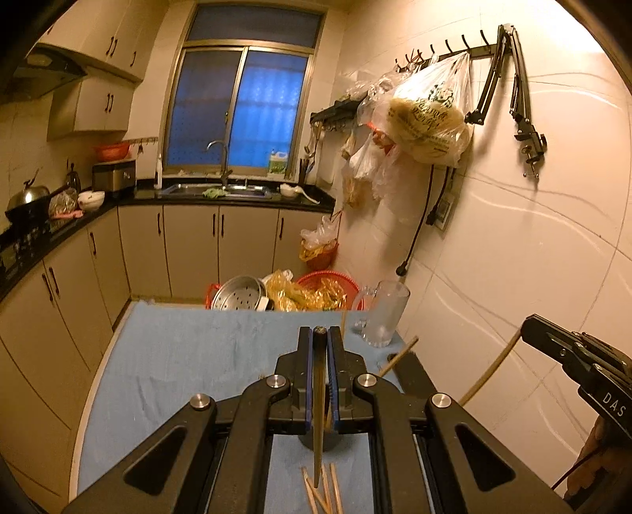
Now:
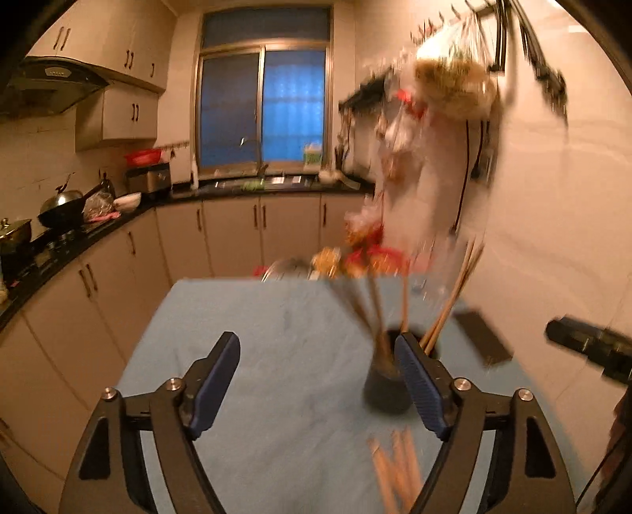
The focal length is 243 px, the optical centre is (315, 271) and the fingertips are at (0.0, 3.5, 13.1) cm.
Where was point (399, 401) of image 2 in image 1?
[328, 442]
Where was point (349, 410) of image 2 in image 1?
[286, 444]
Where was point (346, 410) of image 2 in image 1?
[283, 444]
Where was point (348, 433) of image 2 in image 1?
[284, 462]
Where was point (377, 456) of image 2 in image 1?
[307, 482]
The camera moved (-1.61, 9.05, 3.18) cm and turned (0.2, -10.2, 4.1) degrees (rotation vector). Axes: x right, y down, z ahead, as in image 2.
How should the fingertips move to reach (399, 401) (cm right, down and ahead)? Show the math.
Match in image 1: (328, 442)
Lens distortion: too large to triangulate
Depth by eye ≈ 25.7 cm
Right of the camera ≈ 10.3 cm
Down from the camera ≈ 16.2 cm
Offset = (right, down, depth) - fingertips = (10.3, 16.2, 25.7) - (0.0, 3.5, 13.1) = (10.3, 12.7, 12.6) cm
Is that point where the fingertips would close? no
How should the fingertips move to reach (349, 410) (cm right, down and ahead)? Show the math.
Match in image 1: (286, 444)
Lens distortion: too large to triangulate
Depth by eye ≈ 28.3 cm
Right of the camera ≈ 4.4 cm
Down from the camera ≈ 18.4 cm
Offset = (right, down, depth) - fingertips = (4.4, 18.4, 28.3) - (0.0, 3.5, 13.1) = (4.4, 14.9, 15.2) cm
Is that point where the fingertips would close? no
